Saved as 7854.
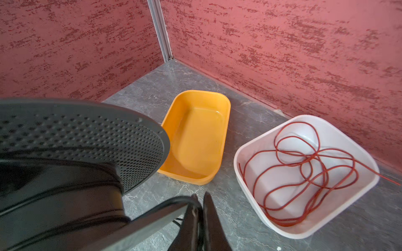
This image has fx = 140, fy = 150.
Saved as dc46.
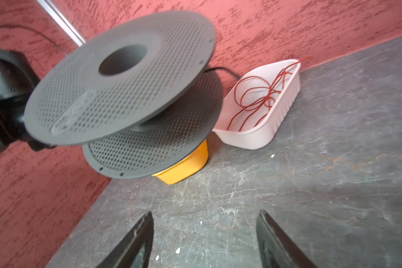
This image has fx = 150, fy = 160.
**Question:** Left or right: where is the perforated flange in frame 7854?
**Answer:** left

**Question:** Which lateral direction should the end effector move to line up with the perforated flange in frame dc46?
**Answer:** left

